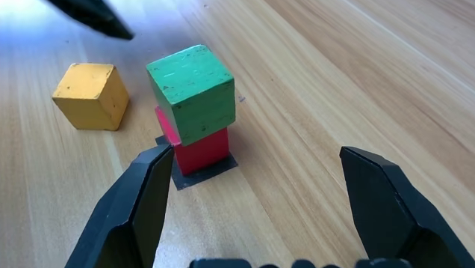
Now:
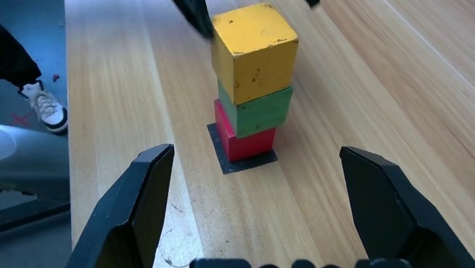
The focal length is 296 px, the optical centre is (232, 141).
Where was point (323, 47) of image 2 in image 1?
[274, 41]
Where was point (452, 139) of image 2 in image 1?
[421, 115]
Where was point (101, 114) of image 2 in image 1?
[33, 144]
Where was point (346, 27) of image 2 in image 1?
[295, 19]
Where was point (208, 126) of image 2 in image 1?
[157, 139]
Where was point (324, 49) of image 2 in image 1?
[275, 43]
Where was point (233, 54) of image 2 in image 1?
moved
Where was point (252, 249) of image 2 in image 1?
out of view
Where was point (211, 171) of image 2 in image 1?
hidden
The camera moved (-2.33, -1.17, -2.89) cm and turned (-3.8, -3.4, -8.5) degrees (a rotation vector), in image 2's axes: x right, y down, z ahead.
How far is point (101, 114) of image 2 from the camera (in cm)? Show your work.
In image 1: (33, 144)
Lens distortion: small
Without the rotation = (33, 144) rotated by (3.8, 3.4, 8.5) degrees = (60, 97)
Disparity in x = 60 - 101 = -41 px
Pixels from centre = 60 - 232 = -172 px
Depth = (focal length * move right - pixels from centre * move ahead) / disparity = (296 * (-2.33) - (-172) * (-2.89)) / (-41) = (-689.68 - 497.08) / (-41) = -1186.76 / (-41) = 28.9 cm
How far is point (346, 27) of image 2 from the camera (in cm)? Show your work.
In image 1: (295, 19)
Lens distortion: small
Without the rotation = (295, 19) rotated by (3.8, 3.4, 8.5) degrees = (336, 6)
Disparity in y = 6 - 27 = -21 px
Pixels from centre = 6 - 141 = -135 px
Depth = (focal length * move down - pixels from centre * move ahead) / disparity = (296 * (-1.17) - (-135) * (-2.89)) / (-21) = (-346.32 - 390.15) / (-21) = -736.47 / (-21) = 35.1 cm
